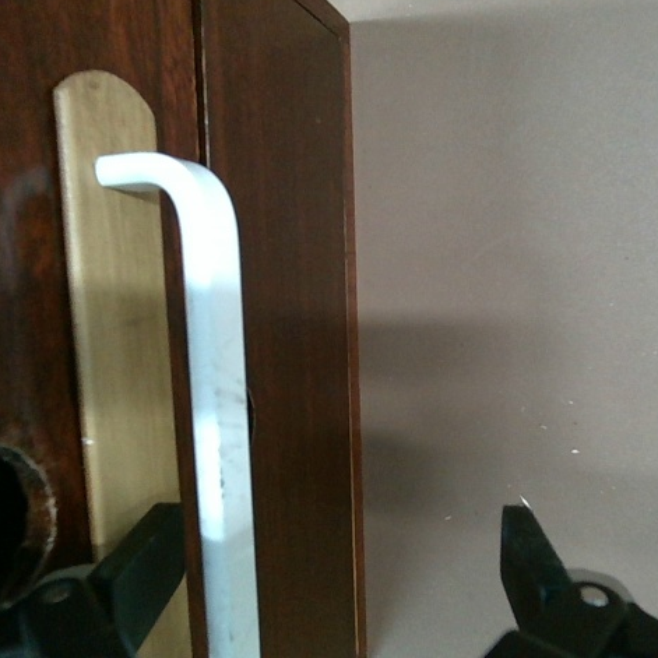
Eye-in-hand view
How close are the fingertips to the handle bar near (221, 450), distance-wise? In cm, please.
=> Distance is 5.5 centimeters.
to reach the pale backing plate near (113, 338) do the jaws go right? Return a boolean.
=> False
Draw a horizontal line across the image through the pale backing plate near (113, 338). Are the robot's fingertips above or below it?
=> In the image, the robot's fingertips are below the pale backing plate near (113, 338).
